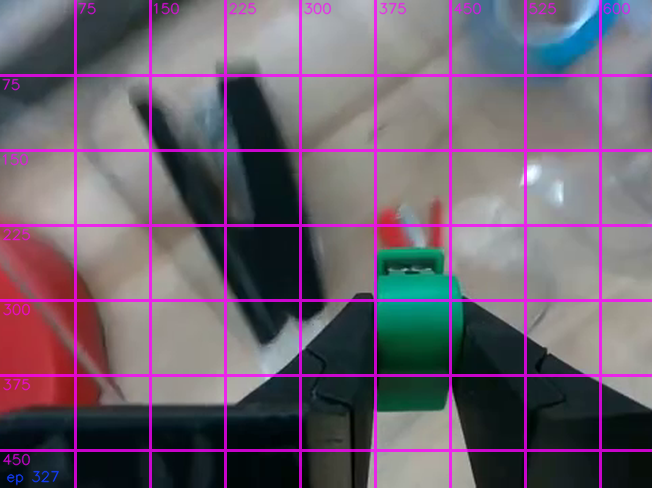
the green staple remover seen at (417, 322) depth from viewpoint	0.087 metres
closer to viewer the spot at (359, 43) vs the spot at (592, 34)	the spot at (592, 34)
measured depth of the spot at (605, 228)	0.209 metres
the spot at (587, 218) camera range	0.209 metres
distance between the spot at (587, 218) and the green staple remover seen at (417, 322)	0.170 metres
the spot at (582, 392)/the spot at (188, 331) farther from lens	the spot at (188, 331)
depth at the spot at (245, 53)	0.223 metres
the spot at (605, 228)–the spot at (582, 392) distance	0.186 metres
